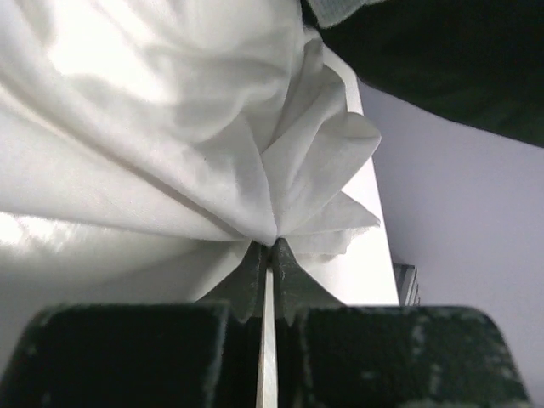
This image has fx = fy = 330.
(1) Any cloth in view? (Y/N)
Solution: Y
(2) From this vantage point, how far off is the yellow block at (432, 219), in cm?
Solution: This photo doesn't show any yellow block.
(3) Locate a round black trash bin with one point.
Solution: I can't see the round black trash bin here.
